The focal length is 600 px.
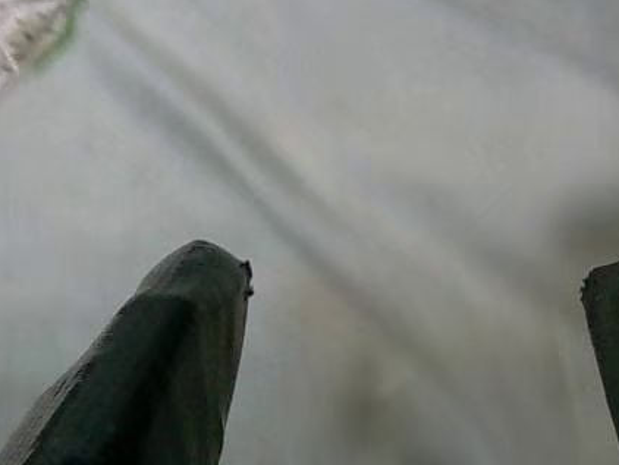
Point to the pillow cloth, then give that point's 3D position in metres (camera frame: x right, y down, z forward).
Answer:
[414,195], at (0.023, -0.008, 0.130)

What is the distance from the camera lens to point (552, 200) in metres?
0.116

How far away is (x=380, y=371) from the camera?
0.420ft

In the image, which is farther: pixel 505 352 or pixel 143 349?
pixel 505 352

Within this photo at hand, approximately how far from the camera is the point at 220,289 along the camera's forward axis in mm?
88

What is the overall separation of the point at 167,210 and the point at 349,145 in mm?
49

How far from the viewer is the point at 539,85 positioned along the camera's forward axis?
0.443 feet

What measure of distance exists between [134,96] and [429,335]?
0.369ft

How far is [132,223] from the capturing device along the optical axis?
160 mm

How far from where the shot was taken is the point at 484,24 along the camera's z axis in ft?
0.506

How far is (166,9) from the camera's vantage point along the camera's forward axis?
19.8 centimetres

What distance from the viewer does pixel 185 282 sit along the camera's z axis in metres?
0.081

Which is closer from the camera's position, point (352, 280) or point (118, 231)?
point (352, 280)

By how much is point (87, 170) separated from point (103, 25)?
6.1 centimetres

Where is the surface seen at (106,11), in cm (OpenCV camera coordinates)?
(-6.8, -7.4, 21.3)

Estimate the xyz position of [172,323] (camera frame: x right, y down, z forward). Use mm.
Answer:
(-16, 11, 71)

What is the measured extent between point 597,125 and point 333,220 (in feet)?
0.199

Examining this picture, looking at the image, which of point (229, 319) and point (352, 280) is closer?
point (229, 319)
